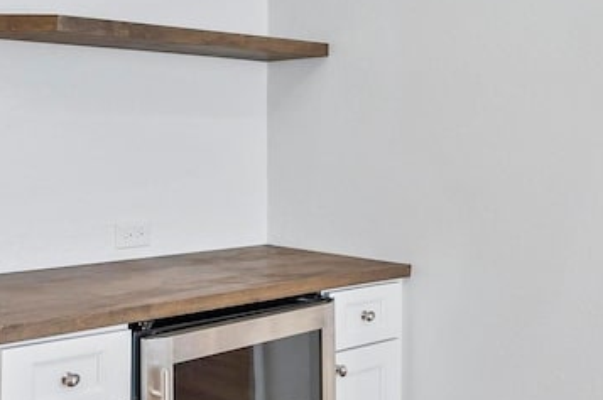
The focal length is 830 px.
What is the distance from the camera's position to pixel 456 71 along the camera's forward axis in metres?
2.20

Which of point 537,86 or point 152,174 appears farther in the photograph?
point 152,174

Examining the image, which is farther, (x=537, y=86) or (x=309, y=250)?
(x=309, y=250)

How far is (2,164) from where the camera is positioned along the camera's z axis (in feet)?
7.05

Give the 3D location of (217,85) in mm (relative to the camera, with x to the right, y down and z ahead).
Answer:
(-269, -367, 2616)

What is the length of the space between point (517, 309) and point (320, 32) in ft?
3.41

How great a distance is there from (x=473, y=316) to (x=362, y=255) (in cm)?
41

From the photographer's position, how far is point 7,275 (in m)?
2.13

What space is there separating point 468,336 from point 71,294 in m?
1.03

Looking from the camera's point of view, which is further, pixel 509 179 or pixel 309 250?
pixel 309 250

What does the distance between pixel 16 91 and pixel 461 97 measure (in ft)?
3.87

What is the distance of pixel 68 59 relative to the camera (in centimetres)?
225

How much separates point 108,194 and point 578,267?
128 cm

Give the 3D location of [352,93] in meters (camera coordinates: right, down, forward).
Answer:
(0.15, -0.32, 2.47)

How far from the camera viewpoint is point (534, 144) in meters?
2.04

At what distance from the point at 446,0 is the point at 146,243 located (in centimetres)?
111

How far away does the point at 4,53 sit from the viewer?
213 cm

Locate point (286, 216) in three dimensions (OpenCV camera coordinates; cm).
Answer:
(-5, 5, 272)

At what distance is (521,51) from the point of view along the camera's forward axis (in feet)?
6.74

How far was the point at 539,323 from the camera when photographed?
2.06 metres

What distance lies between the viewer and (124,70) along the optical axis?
238 centimetres
